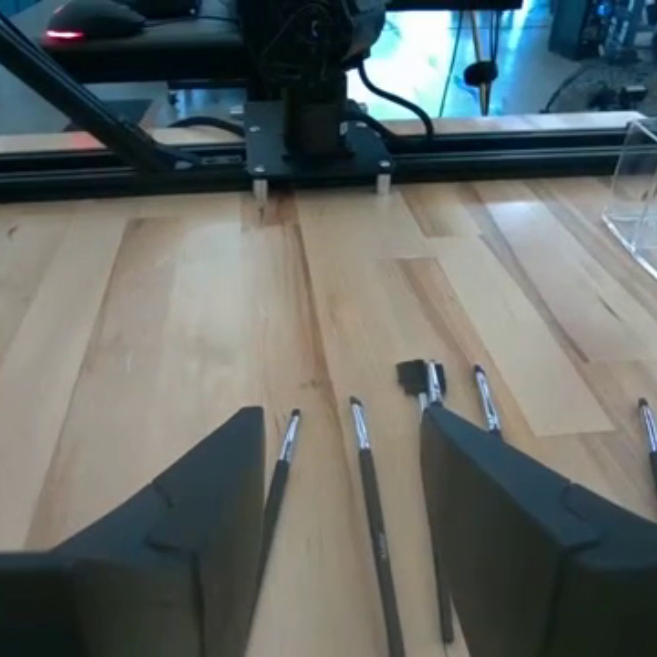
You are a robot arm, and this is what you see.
Question: Would you need to slide right to line up with the brush handle at pixel 380,546?
Answer: yep

Question: According to the camera on the gripper, do we move up or down to point at the brush handle at pixel 380,546?
Answer: down

Question: Robot self-check: advance 210 mm in gripper direction; still short of the brush handle at pixel 380,546?
Answer: nope

